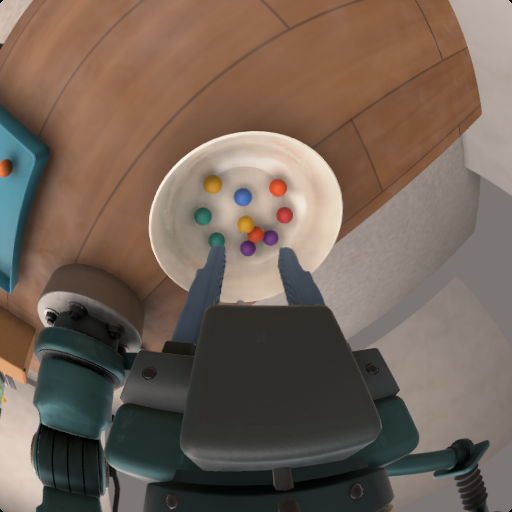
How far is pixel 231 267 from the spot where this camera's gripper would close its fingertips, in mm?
54

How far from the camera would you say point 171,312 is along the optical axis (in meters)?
0.27

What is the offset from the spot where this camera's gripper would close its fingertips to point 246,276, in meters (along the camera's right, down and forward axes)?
(-0.007, 0.020, 0.049)

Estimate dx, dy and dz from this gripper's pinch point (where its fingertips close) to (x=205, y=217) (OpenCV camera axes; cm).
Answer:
(-3.9, -3.2, 0.5)

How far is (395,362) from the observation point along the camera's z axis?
2673mm

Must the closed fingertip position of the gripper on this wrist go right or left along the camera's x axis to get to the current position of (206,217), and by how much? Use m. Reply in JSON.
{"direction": "left", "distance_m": 0.038}

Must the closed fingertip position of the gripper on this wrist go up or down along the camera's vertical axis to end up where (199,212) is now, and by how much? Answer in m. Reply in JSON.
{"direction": "up", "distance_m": 0.036}

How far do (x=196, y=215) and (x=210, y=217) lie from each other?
0.47 inches

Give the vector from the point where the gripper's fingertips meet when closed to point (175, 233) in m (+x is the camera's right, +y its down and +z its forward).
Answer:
(-0.065, -0.019, 0.006)

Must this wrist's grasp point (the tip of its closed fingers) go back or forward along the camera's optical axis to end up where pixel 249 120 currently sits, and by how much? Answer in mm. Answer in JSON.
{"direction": "back", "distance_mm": 19}

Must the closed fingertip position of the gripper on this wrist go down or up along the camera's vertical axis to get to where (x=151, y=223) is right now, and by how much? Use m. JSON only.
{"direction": "up", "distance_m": 0.022}

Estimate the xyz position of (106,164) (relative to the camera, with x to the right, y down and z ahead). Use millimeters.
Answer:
(-126, -77, 141)

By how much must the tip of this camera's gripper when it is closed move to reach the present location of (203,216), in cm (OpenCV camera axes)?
(-4.0, -3.3, 0.4)

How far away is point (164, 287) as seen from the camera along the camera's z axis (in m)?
0.24

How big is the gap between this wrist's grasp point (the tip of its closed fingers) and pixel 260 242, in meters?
0.05

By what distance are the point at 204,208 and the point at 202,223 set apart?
0.042ft

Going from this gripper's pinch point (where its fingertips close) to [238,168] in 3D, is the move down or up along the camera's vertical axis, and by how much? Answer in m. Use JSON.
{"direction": "up", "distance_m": 0.072}

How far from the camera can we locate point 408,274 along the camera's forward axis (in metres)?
1.97

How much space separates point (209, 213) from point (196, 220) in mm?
12

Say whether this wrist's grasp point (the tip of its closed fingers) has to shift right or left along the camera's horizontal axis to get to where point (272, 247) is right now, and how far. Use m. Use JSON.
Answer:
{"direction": "right", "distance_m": 0.020}
